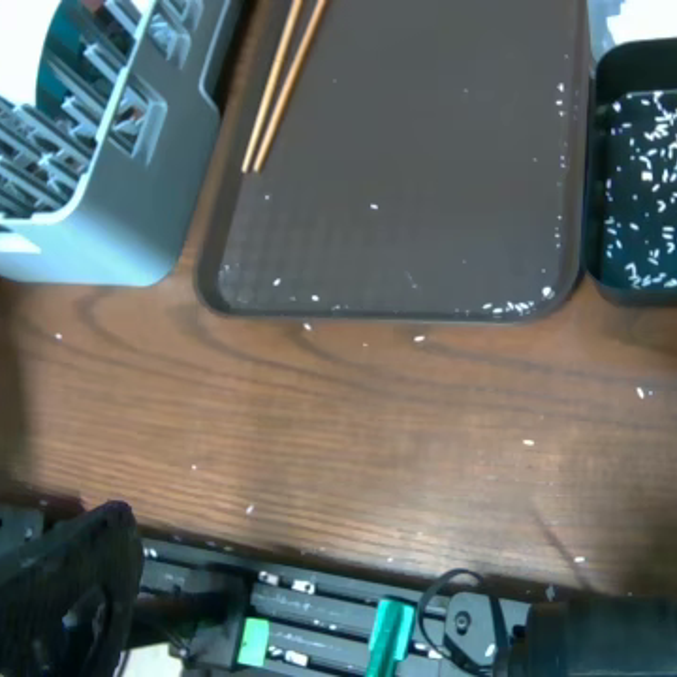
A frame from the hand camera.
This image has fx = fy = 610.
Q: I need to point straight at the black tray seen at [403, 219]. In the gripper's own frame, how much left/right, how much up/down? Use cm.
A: Left: 2.5 centimeters; down: 3.9 centimeters
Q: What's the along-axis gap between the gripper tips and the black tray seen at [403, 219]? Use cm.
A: Around 38.1 centimeters
